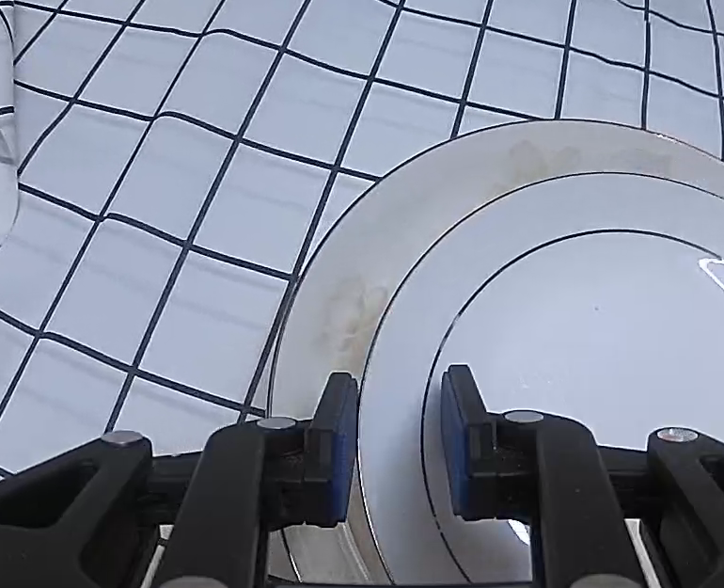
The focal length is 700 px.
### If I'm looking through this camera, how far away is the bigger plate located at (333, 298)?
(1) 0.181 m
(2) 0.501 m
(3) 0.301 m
(1) 0.181 m

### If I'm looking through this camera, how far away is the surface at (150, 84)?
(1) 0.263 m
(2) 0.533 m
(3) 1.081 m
(1) 0.263 m

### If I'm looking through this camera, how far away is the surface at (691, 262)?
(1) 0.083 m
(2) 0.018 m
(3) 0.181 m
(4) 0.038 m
(3) 0.181 m

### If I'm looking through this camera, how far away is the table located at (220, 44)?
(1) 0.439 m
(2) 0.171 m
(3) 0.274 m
(3) 0.274 m

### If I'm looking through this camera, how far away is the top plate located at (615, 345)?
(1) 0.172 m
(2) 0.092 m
(1) 0.172 m

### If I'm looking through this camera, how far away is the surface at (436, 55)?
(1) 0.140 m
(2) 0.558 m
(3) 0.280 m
(3) 0.280 m

